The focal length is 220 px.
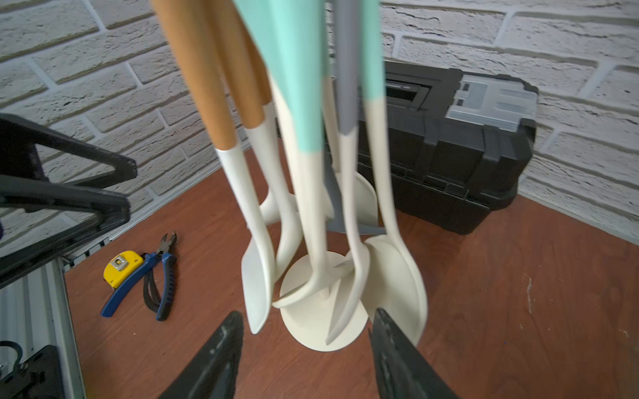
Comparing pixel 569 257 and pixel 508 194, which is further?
pixel 569 257

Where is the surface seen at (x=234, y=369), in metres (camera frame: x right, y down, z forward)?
(-0.028, 0.062, 0.085)

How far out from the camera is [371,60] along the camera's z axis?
101 millimetres

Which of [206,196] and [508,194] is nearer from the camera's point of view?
[508,194]

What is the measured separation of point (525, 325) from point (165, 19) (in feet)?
1.527

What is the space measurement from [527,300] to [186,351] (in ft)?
1.621

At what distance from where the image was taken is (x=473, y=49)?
1.191 feet

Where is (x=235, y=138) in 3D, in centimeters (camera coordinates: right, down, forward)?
(-4.1, -3.0, 12.6)

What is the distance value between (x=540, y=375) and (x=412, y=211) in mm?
242

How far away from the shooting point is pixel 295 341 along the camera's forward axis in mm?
317

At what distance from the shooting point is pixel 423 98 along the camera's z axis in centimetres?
33.4

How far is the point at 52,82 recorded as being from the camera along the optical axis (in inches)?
14.64

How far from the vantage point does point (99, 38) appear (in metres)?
0.388

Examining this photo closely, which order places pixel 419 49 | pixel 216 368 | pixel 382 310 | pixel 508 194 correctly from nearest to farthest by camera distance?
1. pixel 216 368
2. pixel 382 310
3. pixel 508 194
4. pixel 419 49

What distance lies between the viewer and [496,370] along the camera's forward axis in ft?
0.902

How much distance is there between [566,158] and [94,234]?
60.1cm

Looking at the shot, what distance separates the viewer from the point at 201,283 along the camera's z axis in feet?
1.272

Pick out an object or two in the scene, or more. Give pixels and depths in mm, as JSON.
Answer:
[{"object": "yellow tape measure", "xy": [121, 266], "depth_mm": 402}]
